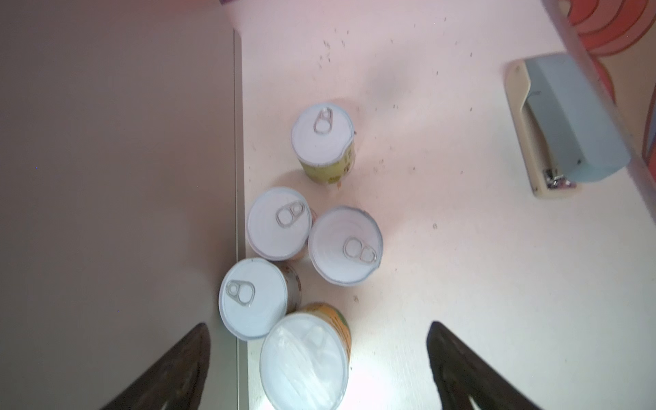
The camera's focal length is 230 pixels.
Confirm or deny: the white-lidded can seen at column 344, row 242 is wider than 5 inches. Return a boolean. False
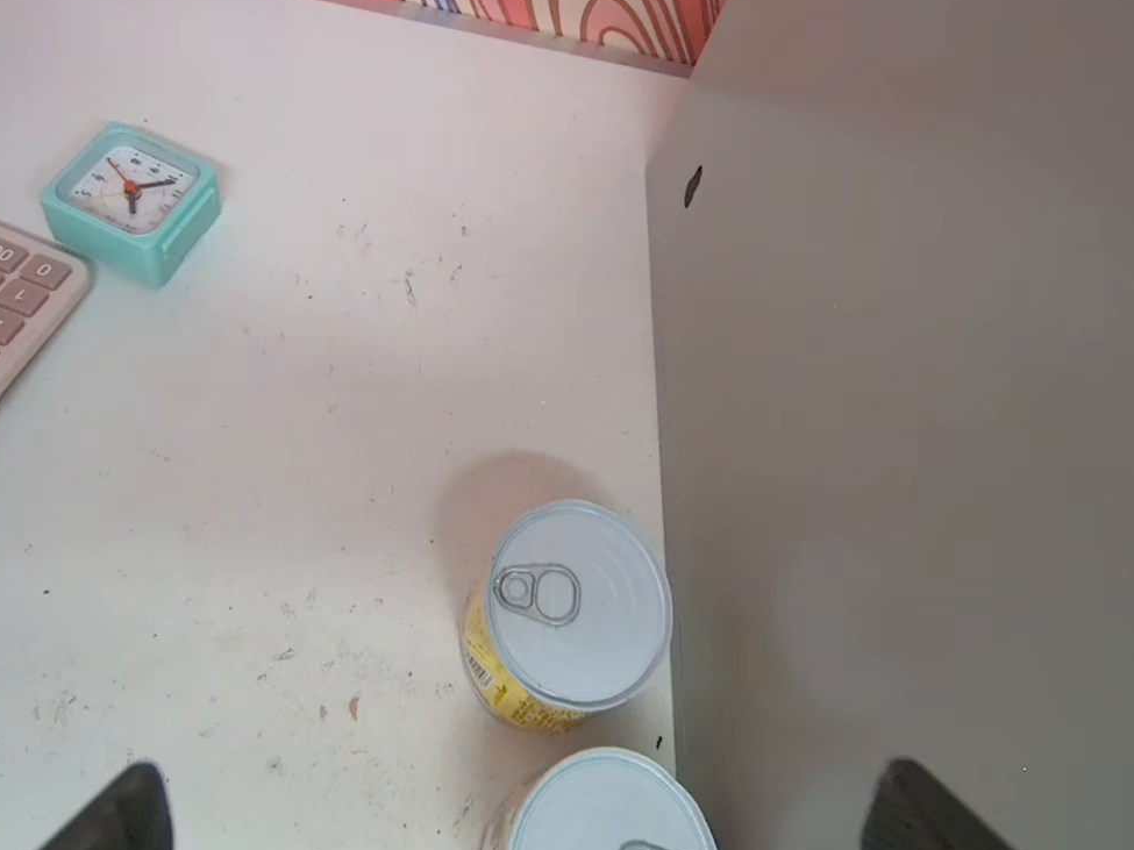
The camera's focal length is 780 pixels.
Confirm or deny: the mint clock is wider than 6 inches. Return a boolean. False
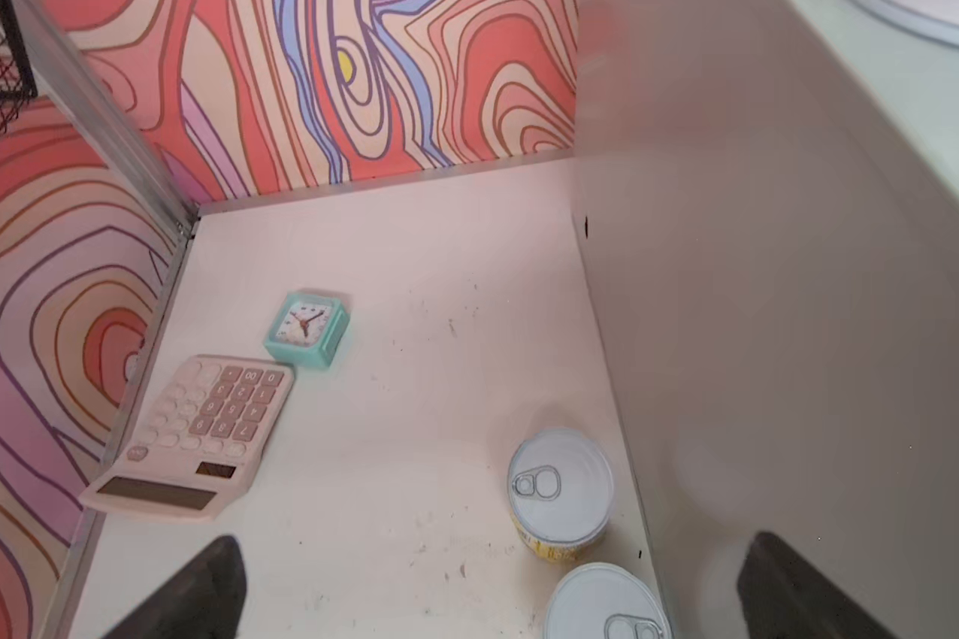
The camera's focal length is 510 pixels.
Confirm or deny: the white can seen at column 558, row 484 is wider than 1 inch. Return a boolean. True
